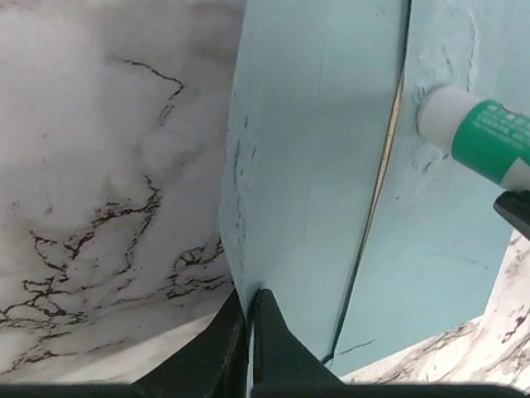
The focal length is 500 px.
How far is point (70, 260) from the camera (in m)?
0.12
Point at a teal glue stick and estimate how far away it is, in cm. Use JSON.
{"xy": [501, 143], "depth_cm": 12.8}
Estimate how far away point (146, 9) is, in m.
0.10
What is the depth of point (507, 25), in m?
0.15
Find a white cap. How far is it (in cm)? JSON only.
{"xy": [444, 108], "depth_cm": 14.2}
